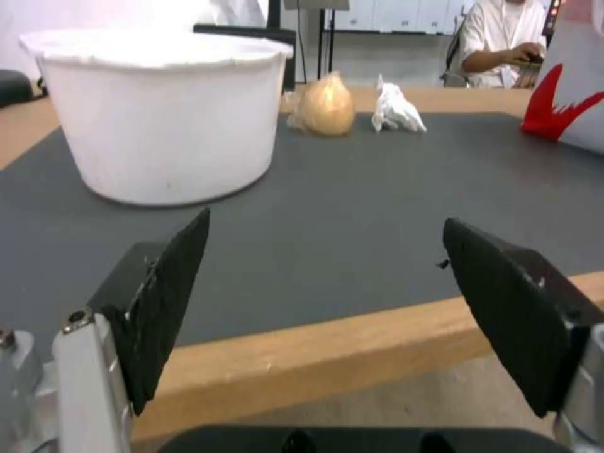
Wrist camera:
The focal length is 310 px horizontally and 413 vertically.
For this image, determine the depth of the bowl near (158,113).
9.0 inches
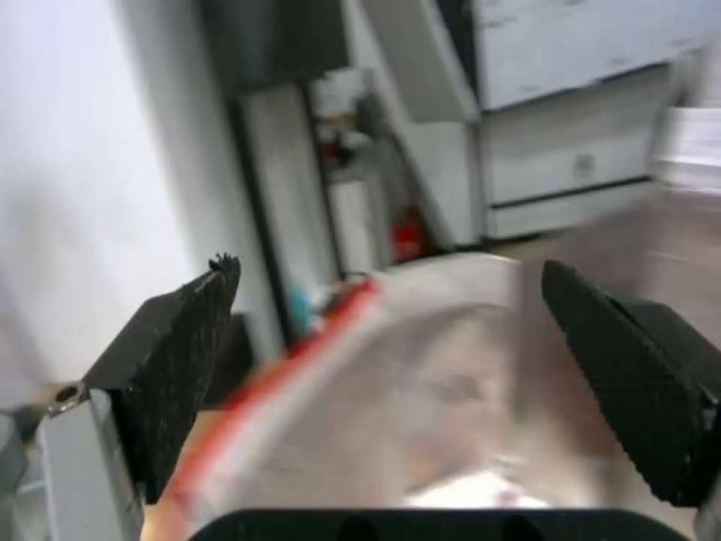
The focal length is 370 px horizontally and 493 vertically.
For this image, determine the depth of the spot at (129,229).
29.8 inches
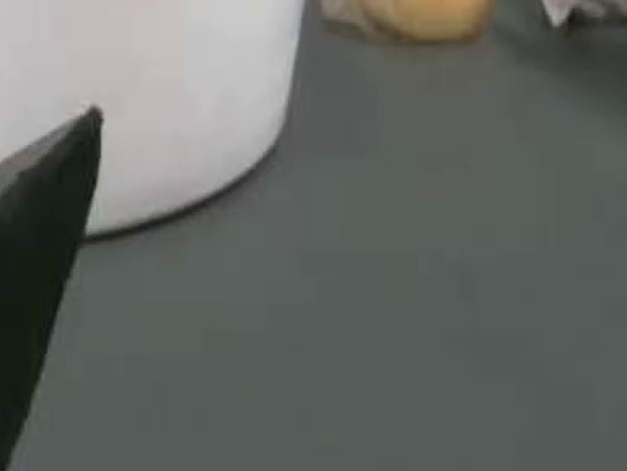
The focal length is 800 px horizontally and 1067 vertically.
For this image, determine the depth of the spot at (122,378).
9.2 inches
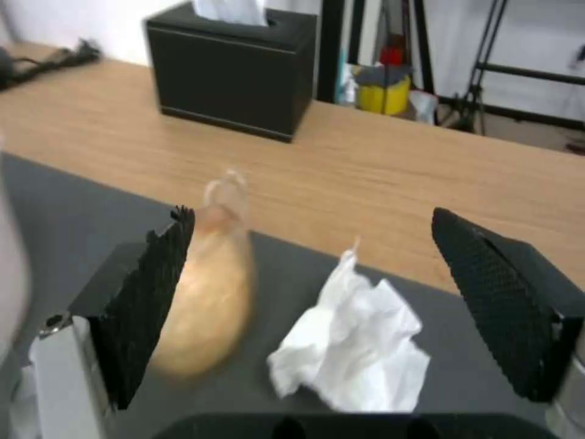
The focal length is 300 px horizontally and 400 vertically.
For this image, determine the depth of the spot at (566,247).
11.9 inches
